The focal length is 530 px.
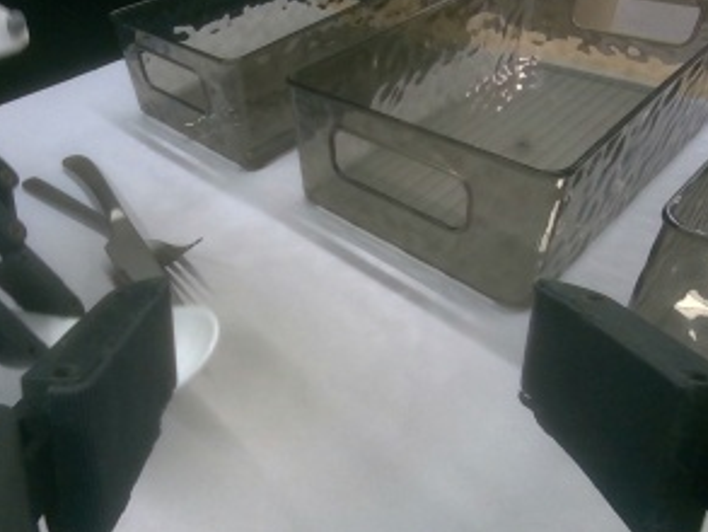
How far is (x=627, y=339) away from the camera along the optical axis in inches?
3.07

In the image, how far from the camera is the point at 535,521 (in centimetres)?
18.3

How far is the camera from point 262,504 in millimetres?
188

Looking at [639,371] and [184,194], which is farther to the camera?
[184,194]

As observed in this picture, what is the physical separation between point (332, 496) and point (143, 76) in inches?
13.11

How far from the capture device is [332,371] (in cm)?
23.0

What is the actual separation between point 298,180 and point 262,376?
0.500 feet

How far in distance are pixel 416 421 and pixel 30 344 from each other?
153 millimetres

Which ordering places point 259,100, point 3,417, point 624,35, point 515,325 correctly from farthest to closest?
point 624,35 → point 259,100 → point 515,325 → point 3,417

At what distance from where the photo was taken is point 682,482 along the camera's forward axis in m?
0.071

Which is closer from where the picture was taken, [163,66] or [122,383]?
[122,383]

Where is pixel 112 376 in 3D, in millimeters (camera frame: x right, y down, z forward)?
(-33, 15, 68)

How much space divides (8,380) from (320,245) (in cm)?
16.9

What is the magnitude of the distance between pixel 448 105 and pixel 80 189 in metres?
0.270

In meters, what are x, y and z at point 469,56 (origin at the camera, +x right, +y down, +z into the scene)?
(0.083, -0.152, 0.394)

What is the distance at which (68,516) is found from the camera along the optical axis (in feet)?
0.209

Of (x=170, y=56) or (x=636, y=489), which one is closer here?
(x=636, y=489)

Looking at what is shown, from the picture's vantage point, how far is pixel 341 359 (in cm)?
23.5

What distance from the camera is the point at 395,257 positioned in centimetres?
28.2

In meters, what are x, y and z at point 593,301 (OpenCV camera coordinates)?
(0.039, 0.006, 0.090)

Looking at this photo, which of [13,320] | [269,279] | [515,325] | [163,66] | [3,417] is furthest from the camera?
[163,66]

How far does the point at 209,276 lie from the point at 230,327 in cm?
4.0

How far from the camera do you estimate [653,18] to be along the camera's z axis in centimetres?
38.3
